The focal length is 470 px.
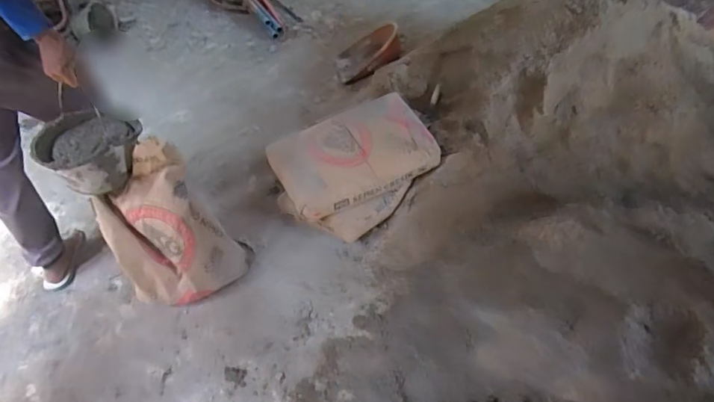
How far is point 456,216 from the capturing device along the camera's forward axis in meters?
1.793

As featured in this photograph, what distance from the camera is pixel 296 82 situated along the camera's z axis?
2535 millimetres

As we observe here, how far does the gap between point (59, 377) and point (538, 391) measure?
1.417 meters

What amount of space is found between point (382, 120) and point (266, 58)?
131.4 cm

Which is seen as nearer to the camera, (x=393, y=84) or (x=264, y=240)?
(x=264, y=240)

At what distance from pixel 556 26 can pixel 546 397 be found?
53.51 inches

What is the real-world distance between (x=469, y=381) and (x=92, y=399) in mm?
1106

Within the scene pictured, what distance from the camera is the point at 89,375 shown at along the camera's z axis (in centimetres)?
140.7

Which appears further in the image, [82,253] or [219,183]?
[219,183]

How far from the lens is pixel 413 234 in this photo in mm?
1761

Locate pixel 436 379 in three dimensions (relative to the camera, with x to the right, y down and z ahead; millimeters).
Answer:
(238, 532, 1398)

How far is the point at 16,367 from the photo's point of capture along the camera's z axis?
1.433 m

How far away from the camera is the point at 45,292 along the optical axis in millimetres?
1614

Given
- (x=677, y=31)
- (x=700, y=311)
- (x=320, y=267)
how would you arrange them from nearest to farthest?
(x=700, y=311), (x=320, y=267), (x=677, y=31)

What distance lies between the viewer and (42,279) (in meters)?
1.642

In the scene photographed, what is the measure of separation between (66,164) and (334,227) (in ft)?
2.747

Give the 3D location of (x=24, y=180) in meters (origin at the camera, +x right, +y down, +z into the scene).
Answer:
(-1.050, -0.065, 1.477)

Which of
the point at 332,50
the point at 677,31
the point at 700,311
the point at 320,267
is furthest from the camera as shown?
the point at 332,50

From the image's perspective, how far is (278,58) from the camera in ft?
8.935

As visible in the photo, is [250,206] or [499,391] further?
[250,206]

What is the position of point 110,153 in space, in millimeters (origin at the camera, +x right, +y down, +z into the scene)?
(-682, -131, 1293)

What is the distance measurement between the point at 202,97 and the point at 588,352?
6.941 feet

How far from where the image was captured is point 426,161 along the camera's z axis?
172.8 cm
